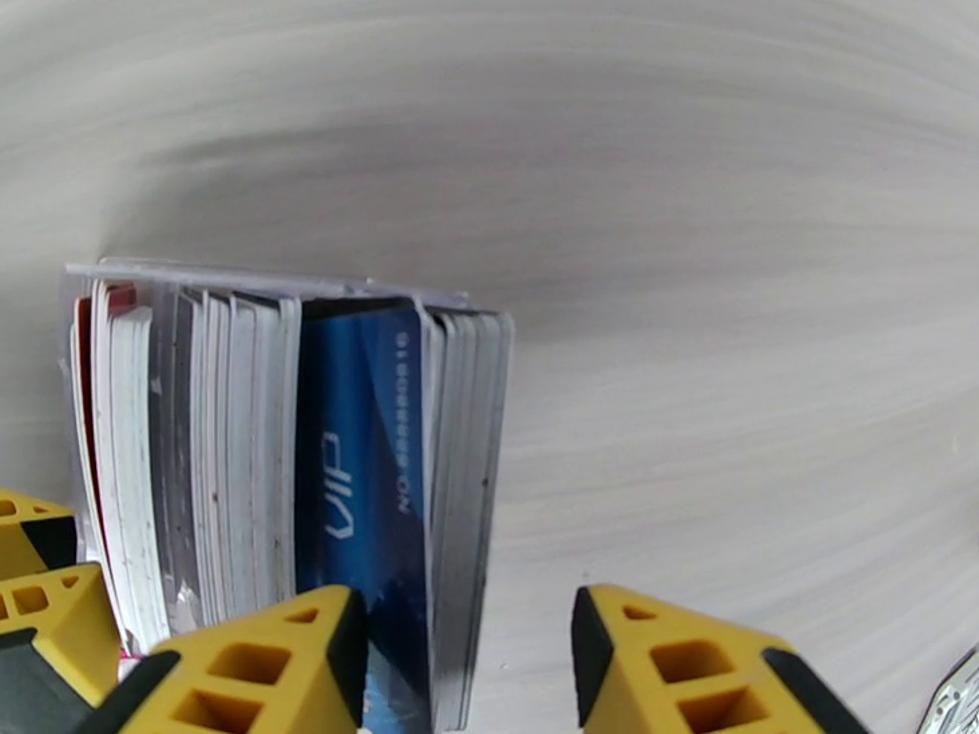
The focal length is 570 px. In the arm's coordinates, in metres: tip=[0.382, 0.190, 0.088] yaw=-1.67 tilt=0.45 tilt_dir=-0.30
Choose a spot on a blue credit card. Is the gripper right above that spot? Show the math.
Blue credit card: at (359, 467)
Where the gripper would land: (493, 614)
Offset right in the image ≈ -0.021 m
Offset up in the image ≈ 0.029 m
Image right, in the arm's axes = (cos(yaw), sin(yaw)) = (cos(-1.67), sin(-1.67)) = (-0.099, -0.995)
Image up, in the arm's axes = (-sin(yaw), cos(yaw)) = (0.995, -0.099)
Move = offset right · image right + offset up · image up = -0.021 · (-0.099, -0.995) + 0.029 · (0.995, -0.099) = (0.031, 0.018) m
Goal = tip + move = (0.382, 0.190) + (0.031, 0.018) = (0.413, 0.208) m
Distance to move = √(0.031² + 0.018²) = 0.036 m
Lined up (within 0.02 m)? 0.036 ≥ 0.02, so no
